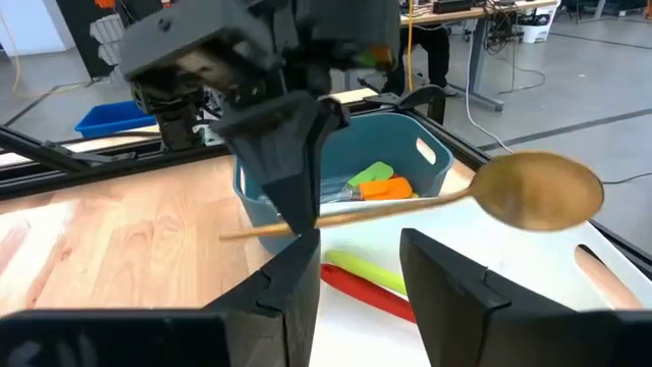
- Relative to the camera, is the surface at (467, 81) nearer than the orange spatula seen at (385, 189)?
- Nope
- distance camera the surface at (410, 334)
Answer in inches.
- 9.7 inches
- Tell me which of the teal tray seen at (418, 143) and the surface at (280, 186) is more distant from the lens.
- The teal tray seen at (418, 143)
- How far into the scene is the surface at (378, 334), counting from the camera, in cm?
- 24.6 centimeters
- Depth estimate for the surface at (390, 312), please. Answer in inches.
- 9.7 inches
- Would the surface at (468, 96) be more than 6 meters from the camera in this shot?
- Nope
